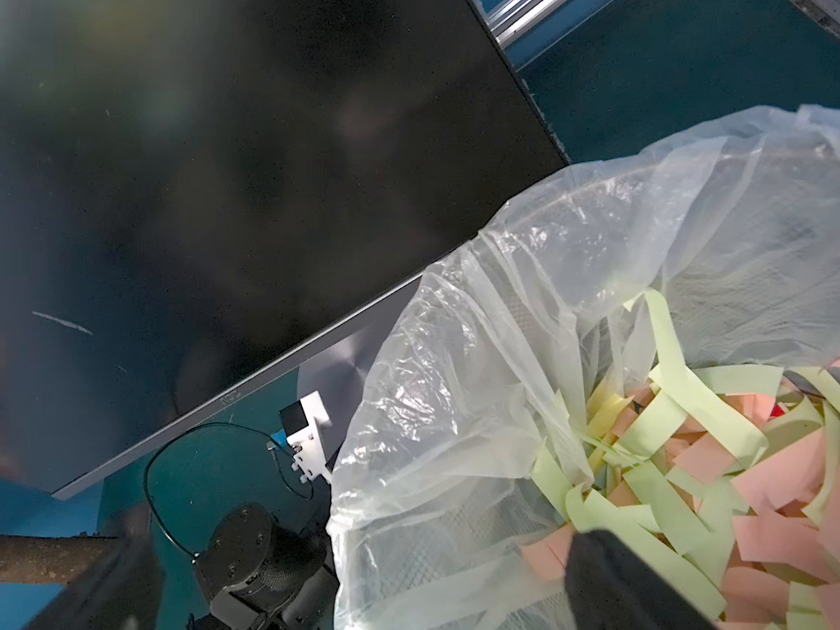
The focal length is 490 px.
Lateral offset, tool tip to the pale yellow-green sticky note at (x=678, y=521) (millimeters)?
178 mm right.

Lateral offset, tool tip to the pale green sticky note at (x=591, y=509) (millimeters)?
141 mm right.

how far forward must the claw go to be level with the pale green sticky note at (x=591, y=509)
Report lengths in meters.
About 0.145 m.

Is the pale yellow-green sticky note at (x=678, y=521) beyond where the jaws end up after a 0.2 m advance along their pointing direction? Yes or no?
No.

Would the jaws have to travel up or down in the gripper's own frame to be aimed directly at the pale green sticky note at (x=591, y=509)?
Down.

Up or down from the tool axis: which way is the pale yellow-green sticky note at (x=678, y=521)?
Down.

